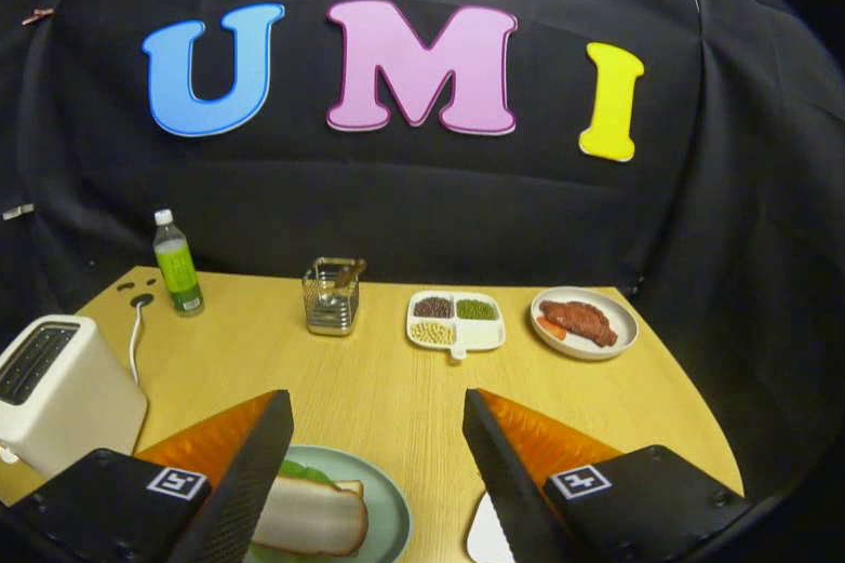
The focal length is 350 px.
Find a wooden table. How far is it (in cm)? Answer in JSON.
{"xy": [376, 387], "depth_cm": 44.5}
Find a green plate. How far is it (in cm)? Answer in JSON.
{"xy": [387, 517], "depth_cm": 25.3}
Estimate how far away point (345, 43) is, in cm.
51.8
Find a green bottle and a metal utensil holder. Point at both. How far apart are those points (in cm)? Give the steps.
Green bottle: at (177, 266), depth ≈ 53.1 cm
Metal utensil holder: at (332, 297), depth ≈ 52.7 cm
Gap across the image ≈ 28.0 cm
Depth gap = 53.1 - 52.7 = 0.4 cm
Total distance = sqrt(gap across the image^2 + depth gap^2) = sqrt(28.0^2 + 0.4^2) = 28.0 cm
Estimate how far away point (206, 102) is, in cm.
56.4
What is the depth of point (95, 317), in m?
0.524
